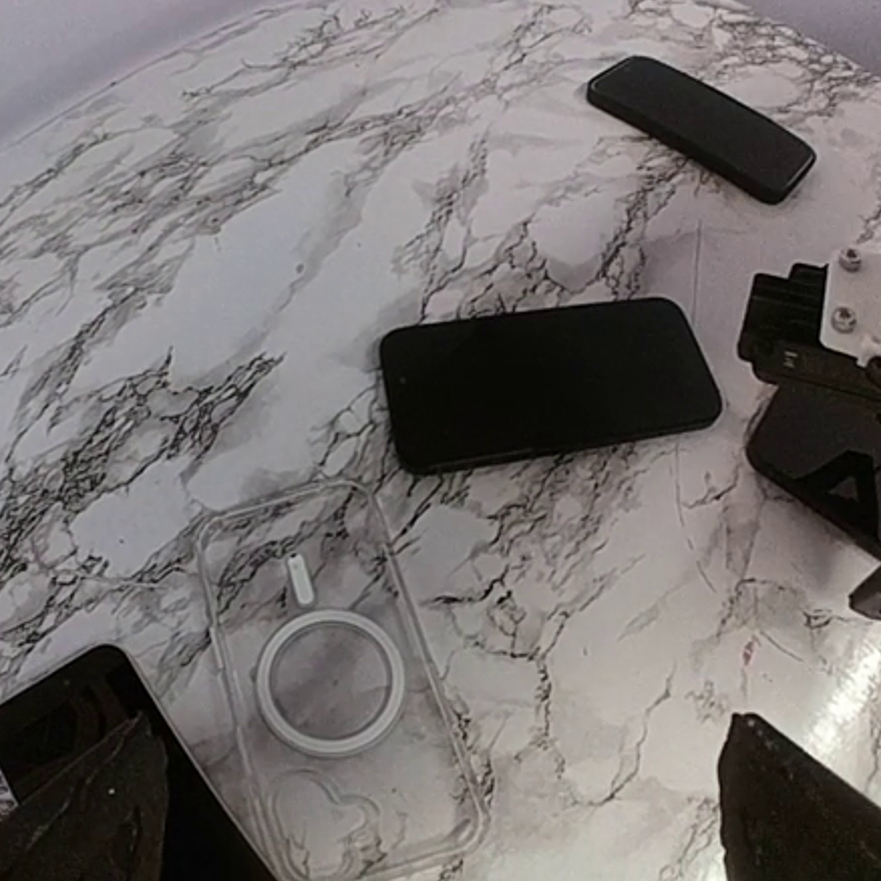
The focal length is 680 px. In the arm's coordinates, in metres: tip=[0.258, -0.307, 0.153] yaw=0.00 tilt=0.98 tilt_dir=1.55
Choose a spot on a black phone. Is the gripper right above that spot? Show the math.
Black phone: pixel (53, 721)
Going straight down, the gripper lands at: (438, 778)
Gap right in the image ≈ -0.144 m
Gap up in the image ≈ 0.010 m
Image right, in the arm's axes = (cos(yaw), sin(yaw)) = (cos(0.00), sin(0.00)) = (1.000, 0.000)
Image up, in the arm's axes = (-sin(yaw), cos(yaw)) = (0.000, 1.000)
Move = gap right · image right + gap up · image up = -0.144 · (1.000, 0.000) + 0.010 · (0.000, 1.000) = (-0.144, 0.010) m
Goal = tip + move = (0.258, -0.307) + (-0.144, 0.010) = (0.114, -0.297) m
Length of the move = √((-0.144)² + 0.010²) = 0.144 m
Lined up (within 0.02 m)? 0.144 ≥ 0.02, so no
